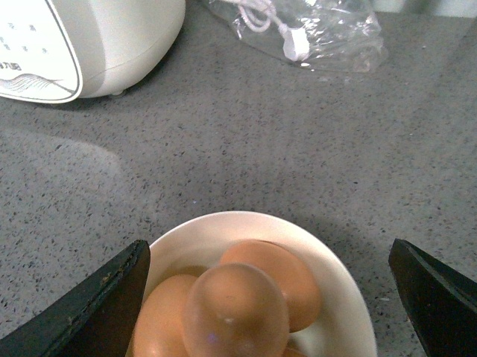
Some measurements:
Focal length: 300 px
How far is the white bowl @ x=191, y=248 beyond where the jaws currently end, along the gripper axis (cm)? Roughly is fine. Answer in JSON.

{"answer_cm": 4}

To aim at the white bowl @ x=191, y=248, where should the TCP go, across and up or down (cm)? Roughly is fine. Answer in JSON. Count right and up as positive.

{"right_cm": -3, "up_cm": -4}

